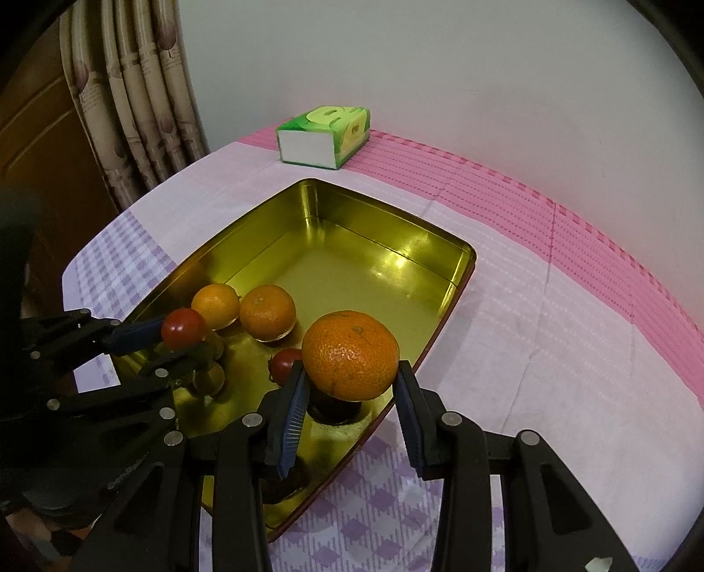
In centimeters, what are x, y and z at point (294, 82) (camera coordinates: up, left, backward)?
(47.1, 12.3, -44.4)

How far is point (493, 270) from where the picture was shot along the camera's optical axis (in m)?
0.23

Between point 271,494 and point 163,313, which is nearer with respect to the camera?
point 271,494

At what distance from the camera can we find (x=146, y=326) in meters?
0.13

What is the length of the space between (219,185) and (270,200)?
0.19 meters

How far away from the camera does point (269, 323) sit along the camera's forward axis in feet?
0.58

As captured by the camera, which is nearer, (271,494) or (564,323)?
(271,494)

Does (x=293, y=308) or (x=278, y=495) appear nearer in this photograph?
(x=278, y=495)

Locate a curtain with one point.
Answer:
(131, 101)

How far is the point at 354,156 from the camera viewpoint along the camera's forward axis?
1.224ft

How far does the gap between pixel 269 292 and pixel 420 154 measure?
33.9cm

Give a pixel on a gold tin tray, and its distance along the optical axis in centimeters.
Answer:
(264, 229), 23.5 centimeters

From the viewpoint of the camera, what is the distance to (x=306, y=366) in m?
0.11

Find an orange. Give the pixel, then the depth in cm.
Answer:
(350, 353), 10.2 cm

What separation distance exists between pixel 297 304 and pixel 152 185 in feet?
3.15

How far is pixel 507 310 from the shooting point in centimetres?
20.9

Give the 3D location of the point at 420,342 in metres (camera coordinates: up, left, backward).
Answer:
(-0.032, -0.051, -0.193)

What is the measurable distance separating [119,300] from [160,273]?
0.06m

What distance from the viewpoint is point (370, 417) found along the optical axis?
0.531 ft

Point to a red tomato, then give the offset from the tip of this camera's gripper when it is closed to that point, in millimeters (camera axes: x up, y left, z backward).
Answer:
[182, 327], offset (19, 103, -12)

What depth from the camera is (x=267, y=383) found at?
0.18 m
